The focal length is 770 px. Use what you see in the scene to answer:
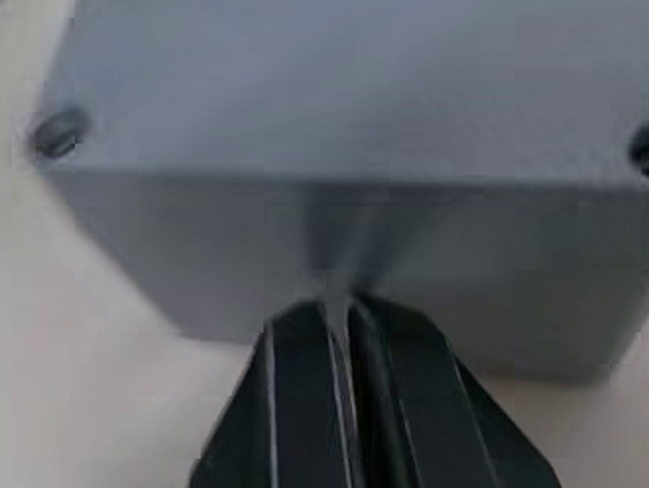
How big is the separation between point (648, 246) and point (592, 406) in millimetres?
41

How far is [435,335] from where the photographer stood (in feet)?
0.294

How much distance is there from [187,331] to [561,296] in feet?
0.200

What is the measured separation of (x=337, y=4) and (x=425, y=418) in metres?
0.046

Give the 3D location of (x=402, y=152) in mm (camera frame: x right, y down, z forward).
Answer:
(7, -9, 78)

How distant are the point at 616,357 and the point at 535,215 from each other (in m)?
0.036

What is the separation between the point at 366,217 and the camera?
83 mm

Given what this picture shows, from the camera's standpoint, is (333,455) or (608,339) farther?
(608,339)

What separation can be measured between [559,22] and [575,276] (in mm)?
26

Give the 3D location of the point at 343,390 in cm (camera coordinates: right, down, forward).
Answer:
(0.2, 1.6, 8.1)

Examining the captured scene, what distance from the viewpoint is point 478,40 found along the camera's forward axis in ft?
0.270

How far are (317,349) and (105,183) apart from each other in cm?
3.1

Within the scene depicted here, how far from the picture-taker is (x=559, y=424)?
0.366ft

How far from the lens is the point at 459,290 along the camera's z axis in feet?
0.302

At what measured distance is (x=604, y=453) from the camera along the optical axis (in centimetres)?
10.9

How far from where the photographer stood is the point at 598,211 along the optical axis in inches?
2.97

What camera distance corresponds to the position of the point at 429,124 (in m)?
0.079

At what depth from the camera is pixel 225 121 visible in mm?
84

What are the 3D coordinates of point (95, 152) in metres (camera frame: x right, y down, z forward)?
(-0.026, -0.010, 0.086)
